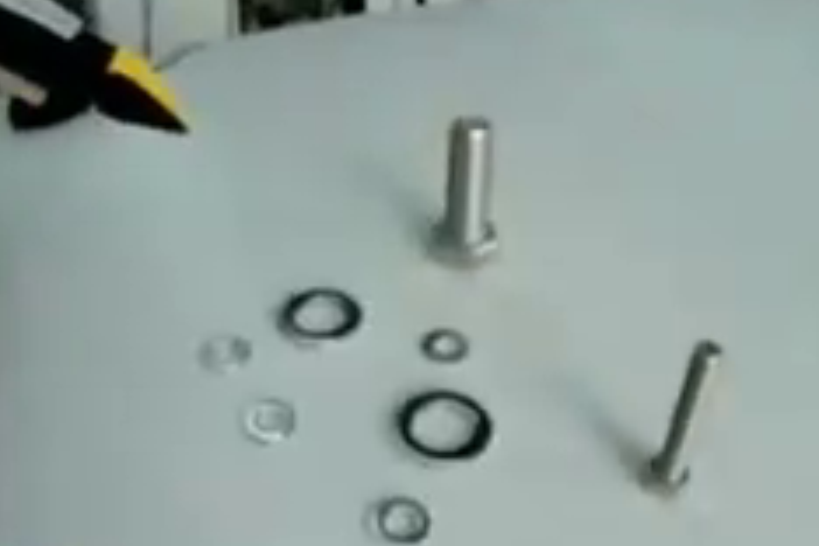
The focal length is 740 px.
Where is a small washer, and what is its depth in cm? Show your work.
Pixel: (442, 400)
Edge pixels: (397, 425), (491, 425)
Span in the image = 491 - 397 = 94 px
Physical span ≈ 3.3 cm
Distance from the camera = focal length * physical span / span in the image = 740 * 3.3 / 94 = 26.0 cm
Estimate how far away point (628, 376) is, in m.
0.28
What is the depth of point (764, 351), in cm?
28.9
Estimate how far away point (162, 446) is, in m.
0.25
